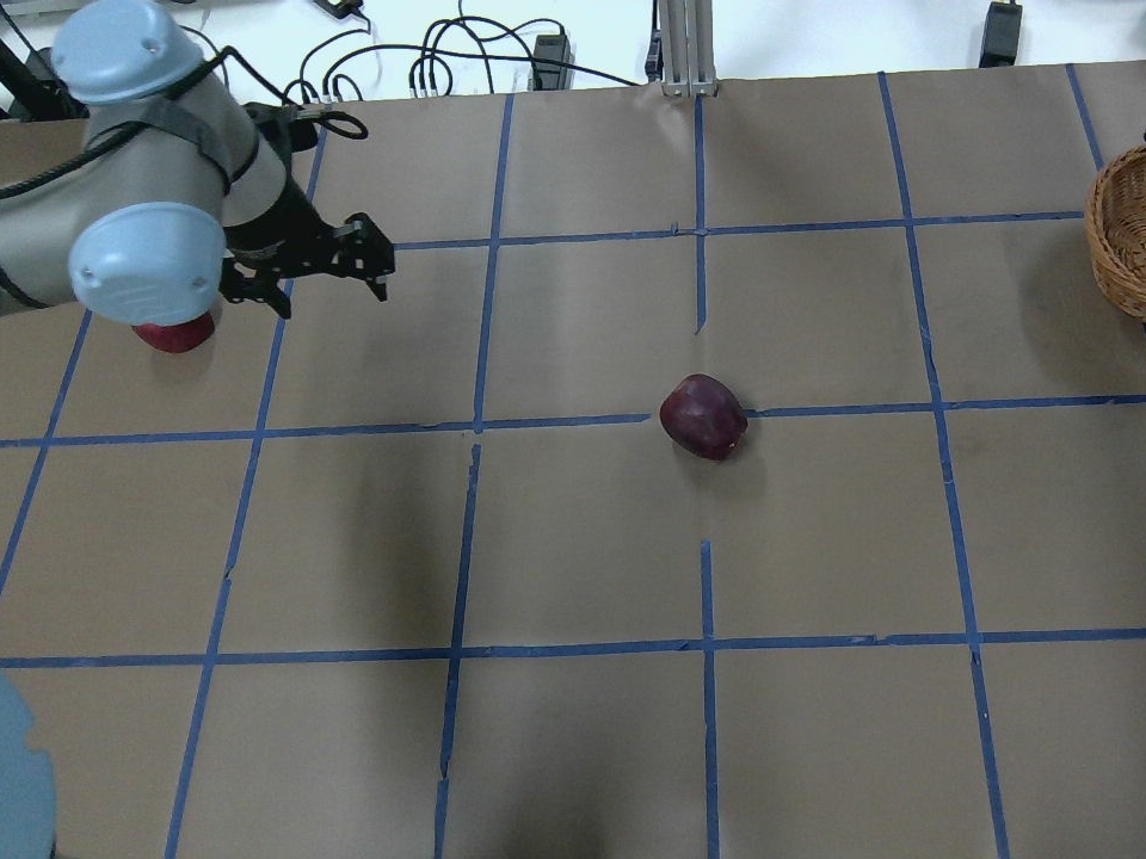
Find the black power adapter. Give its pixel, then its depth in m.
(1002, 29), 1.158 m
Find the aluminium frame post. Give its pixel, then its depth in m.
(688, 63), 1.022 m
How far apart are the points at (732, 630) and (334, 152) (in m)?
0.786
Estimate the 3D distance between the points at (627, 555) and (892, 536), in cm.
26.3
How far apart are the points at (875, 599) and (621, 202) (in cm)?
54.9
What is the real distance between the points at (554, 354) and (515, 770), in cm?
42.6
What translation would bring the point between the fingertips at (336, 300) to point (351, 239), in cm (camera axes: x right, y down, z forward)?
4.9, -3.9, -8.5
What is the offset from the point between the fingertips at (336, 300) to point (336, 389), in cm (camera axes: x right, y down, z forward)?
-5.4, 7.9, 12.9
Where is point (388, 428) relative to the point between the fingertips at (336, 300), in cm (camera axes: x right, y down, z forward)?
1.2, 12.3, 10.7
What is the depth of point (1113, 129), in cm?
100.3
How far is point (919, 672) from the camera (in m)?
0.766
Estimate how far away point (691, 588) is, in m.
0.809
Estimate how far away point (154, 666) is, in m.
0.804
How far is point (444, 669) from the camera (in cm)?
78.8
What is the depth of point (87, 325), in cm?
98.4
